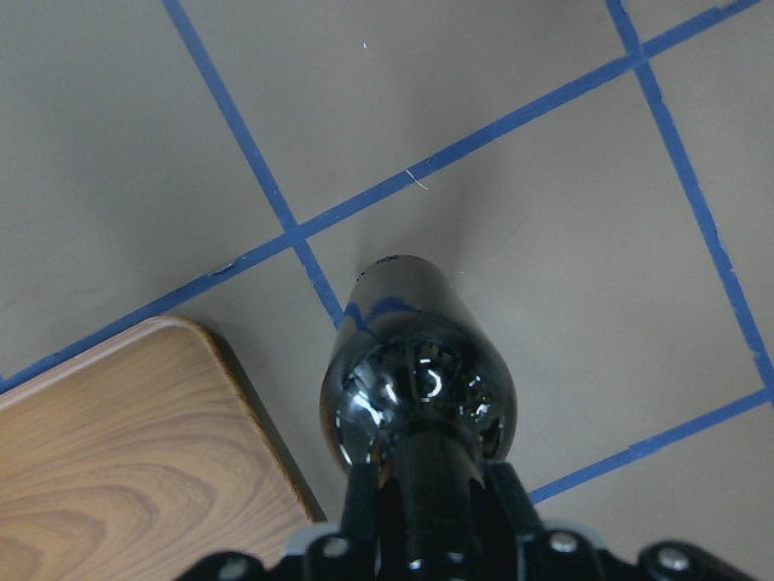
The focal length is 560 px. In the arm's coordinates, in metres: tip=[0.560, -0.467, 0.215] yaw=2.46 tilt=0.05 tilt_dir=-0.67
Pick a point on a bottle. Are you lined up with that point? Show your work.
Bottle: at (419, 386)
Where the gripper would land: (424, 338)
Error right in the image ≈ -0.002 m
Error up in the image ≈ 0.025 m, after correcting for the viewing angle (in raw pixels, the point is below the landing spot)
Image right, in the arm's axes = (cos(yaw), sin(yaw)) = (cos(2.46), sin(2.46)) = (-0.777, 0.630)
Image up, in the arm's axes = (-sin(yaw), cos(yaw)) = (-0.630, -0.777)
Move = error right × image right + error up × image up = -0.002 × (-0.777, 0.630) + 0.025 × (-0.630, -0.777) = (-0.014, -0.021) m
Target = tip + move = (0.560, -0.467) + (-0.014, -0.021) = (0.546, -0.488) m
Distance to move = √((-0.014)² + (-0.021)²) = 0.025 m
Lined up (within 0.02 m)? 0.025 ≥ 0.02, so no
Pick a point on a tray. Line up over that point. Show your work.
Tray: at (120, 448)
Where the gripper would land: (424, 338)
Error right in the image ≈ -0.221 m
Error up in the image ≈ -0.077 m
Image right, in the arm's axes = (cos(yaw), sin(yaw)) = (cos(2.46), sin(2.46)) = (-0.777, 0.630)
Image up, in the arm's axes = (-sin(yaw), cos(yaw)) = (-0.630, -0.777)
Move = error right × image right + error up × image up = -0.221 × (-0.777, 0.630) + (-0.077) × (-0.630, -0.777) = (0.220, -0.079) m
Target = tip + move = (0.560, -0.467) + (0.220, -0.079) = (0.780, -0.546) m
Distance to move = √(0.220² + (-0.079)²) = 0.234 m
Lined up already (within 0.02 m)? 0.234 ≥ 0.02, so no
